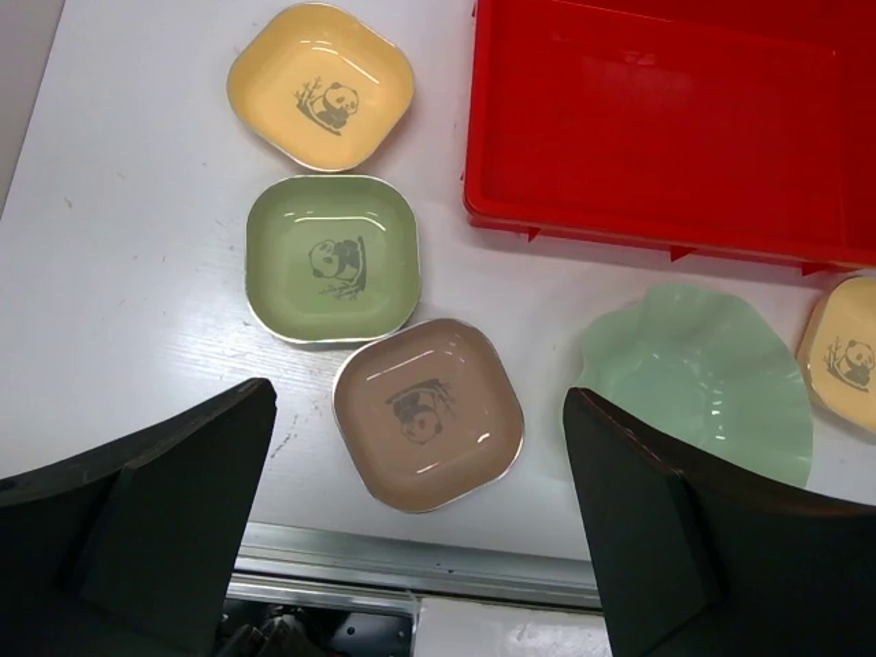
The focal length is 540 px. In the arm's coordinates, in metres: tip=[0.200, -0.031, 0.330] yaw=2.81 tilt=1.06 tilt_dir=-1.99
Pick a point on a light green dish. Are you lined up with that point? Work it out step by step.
Light green dish: at (333, 260)
Spot straight below the gripper: (373, 416)
Offset right in the picture ≈ -0.040 m
Offset up in the picture ≈ 0.137 m
Picture right, in the arm's axes = (cos(yaw), sin(yaw)) = (cos(2.81), sin(2.81)) = (-0.946, 0.326)
Picture up, in the arm's axes = (-sin(yaw), cos(yaw)) = (-0.326, -0.946)
Move = offset right * picture right + offset up * picture up = -0.040 * (-0.946, 0.326) + 0.137 * (-0.326, -0.946) = (-0.007, -0.143) m
Target = tip + move = (0.200, -0.031) + (-0.007, -0.143) = (0.193, -0.174) m
Length of the move = sqrt((-0.007)^2 + (-0.143)^2) = 0.143 m
Lined up (within 0.02 m)? 0.143 >= 0.02, so no
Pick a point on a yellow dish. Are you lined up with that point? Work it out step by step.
Yellow dish: at (320, 85)
Spot straight below the gripper: (373, 416)
Offset right in the picture ≈ -0.058 m
Offset up in the picture ≈ 0.304 m
Picture right, in the arm's axes = (cos(yaw), sin(yaw)) = (cos(2.81), sin(2.81)) = (-0.946, 0.326)
Picture up, in the arm's axes = (-sin(yaw), cos(yaw)) = (-0.326, -0.946)
Move = offset right * picture right + offset up * picture up = -0.058 * (-0.946, 0.326) + 0.304 * (-0.326, -0.946) = (-0.044, -0.306) m
Target = tip + move = (0.200, -0.031) + (-0.044, -0.306) = (0.156, -0.337) m
Length of the move = sqrt((-0.044)^2 + (-0.306)^2) = 0.309 m
Lined up (within 0.02 m)? 0.309 >= 0.02, so no
